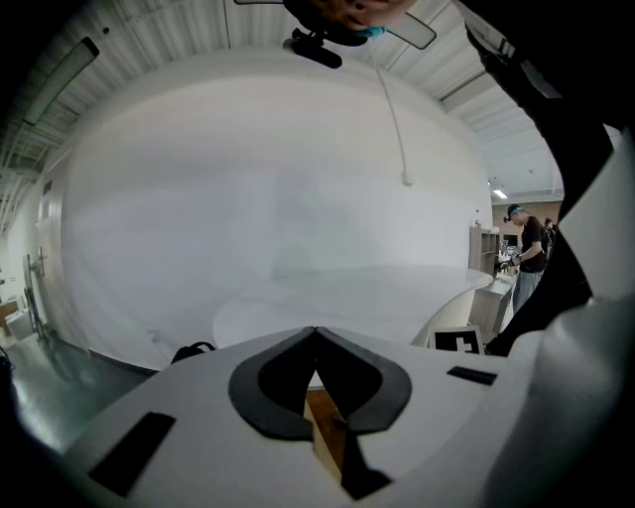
depth of the surface at (274, 180)
Measure in cm. Around 61.6 centimetres
depth of the surface at (304, 157)
Measure in cm. Around 63.1 centimetres
depth of the surface at (392, 166)
Measure in cm. Around 73.3 centimetres
depth of the surface at (190, 286)
Measure in cm. Around 58.4 centimetres
depth of the surface at (403, 173)
Measure in cm. Around 75.0 centimetres
depth of the surface at (205, 321)
Measure in cm. Around 61.0 centimetres
Estimate how far from the lens the surface at (244, 182) is. Measure in cm. Around 58.9 centimetres
